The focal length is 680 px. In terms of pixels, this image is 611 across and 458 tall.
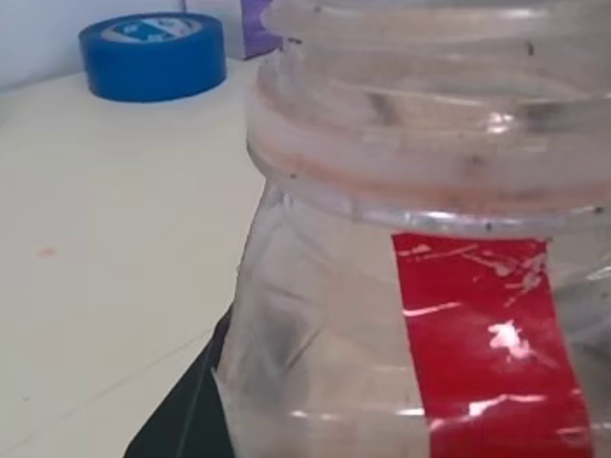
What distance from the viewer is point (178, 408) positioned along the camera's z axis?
71 mm

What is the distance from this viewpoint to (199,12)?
0.686 m

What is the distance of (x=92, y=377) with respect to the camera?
0.937 feet

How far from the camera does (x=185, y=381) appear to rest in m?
0.074

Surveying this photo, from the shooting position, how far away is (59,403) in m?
0.274

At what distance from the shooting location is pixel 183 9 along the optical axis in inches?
27.84

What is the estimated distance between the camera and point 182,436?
0.222 feet
